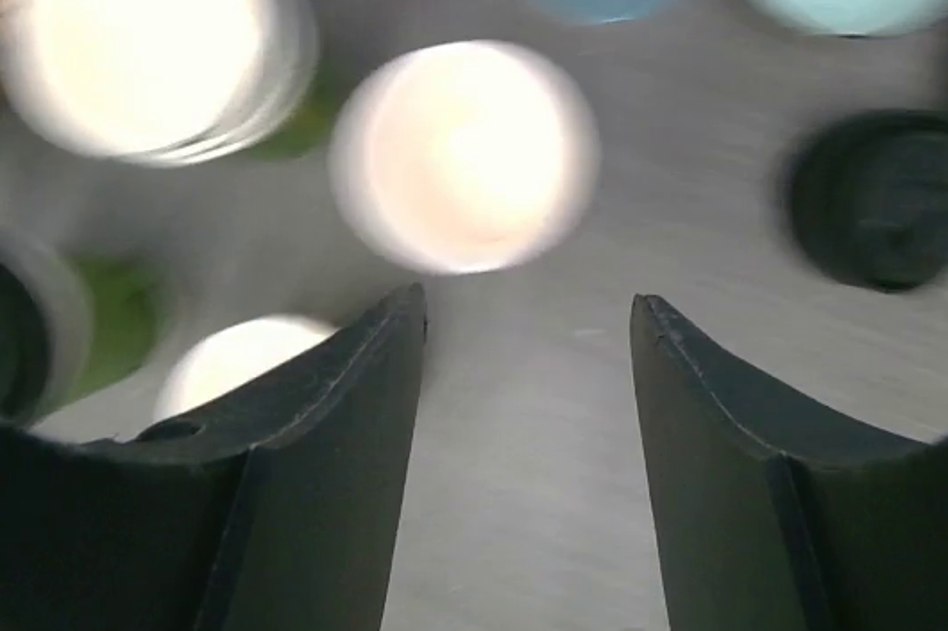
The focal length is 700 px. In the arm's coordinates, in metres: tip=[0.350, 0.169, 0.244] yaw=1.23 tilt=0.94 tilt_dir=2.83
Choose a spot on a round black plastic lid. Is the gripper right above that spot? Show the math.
Round black plastic lid: pixel (886, 186)
Spot straight below the gripper: (553, 286)
Offset right in the picture ~ 0.147 m
Offset up in the picture ~ 0.045 m
Picture right, in the arm's axes = (cos(yaw), sin(yaw)) = (cos(1.23), sin(1.23)) = (0.334, 0.942)
Picture up, in the arm's axes = (-sin(yaw), cos(yaw)) = (-0.942, 0.334)
Move = offset right * picture right + offset up * picture up = 0.147 * (0.334, 0.942) + 0.045 * (-0.942, 0.334) = (0.007, 0.154) m
Target = tip + move = (0.350, 0.169) + (0.007, 0.154) = (0.357, 0.323) m
Distance to move = sqrt(0.007**2 + 0.154**2) = 0.154 m
Lined up (within 0.02 m)? 0.154 >= 0.02, so no
